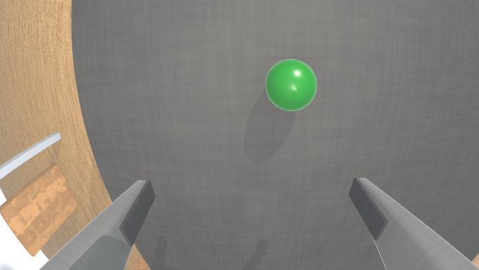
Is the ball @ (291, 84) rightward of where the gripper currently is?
yes
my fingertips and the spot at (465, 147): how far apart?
roughly 278 mm
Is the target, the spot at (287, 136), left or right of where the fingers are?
right
